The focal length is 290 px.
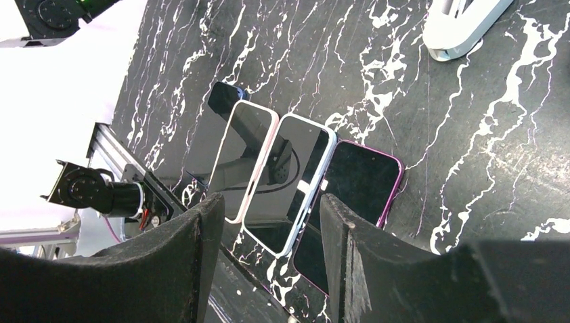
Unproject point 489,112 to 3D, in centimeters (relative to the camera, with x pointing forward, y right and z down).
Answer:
(22.4, 15.8, -3.8)

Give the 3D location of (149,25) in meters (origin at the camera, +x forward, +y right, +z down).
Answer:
(0.624, -0.289, -0.290)

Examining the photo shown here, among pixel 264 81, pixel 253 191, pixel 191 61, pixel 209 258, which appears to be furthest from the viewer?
pixel 191 61

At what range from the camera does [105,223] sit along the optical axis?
645 millimetres

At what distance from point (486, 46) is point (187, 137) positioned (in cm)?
40.7

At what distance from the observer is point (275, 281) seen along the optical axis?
0.332 m

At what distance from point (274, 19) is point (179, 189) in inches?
11.59

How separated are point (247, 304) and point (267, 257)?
69 mm

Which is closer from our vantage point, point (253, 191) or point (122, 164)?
point (253, 191)

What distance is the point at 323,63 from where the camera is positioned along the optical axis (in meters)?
0.329

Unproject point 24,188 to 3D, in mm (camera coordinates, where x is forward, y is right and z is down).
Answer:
(677, -606, 63)

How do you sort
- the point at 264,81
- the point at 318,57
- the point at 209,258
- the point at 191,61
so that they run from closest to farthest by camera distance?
the point at 209,258 → the point at 318,57 → the point at 264,81 → the point at 191,61

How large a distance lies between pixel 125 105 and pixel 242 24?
37.6cm

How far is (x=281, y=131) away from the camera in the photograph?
33.9cm

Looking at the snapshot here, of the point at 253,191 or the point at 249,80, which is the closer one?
the point at 253,191

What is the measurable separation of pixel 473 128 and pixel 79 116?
794 millimetres

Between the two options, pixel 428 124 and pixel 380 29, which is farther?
pixel 380 29

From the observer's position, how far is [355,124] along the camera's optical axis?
29.4 cm

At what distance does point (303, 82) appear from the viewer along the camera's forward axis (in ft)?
1.124

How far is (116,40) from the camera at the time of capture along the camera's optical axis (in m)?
0.682

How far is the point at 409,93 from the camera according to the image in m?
0.265

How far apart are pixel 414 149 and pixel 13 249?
0.907 metres

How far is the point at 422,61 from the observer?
261 mm
